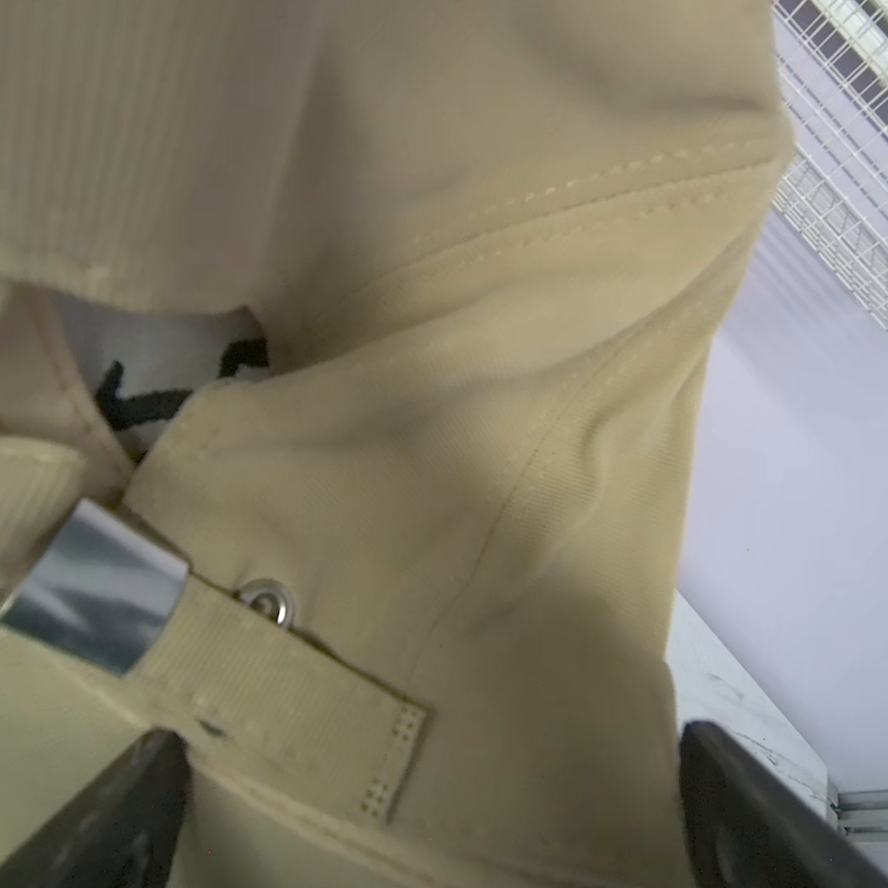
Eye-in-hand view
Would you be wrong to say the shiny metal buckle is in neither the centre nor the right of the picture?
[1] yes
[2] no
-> [2]
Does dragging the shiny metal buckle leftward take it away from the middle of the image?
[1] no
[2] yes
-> [2]
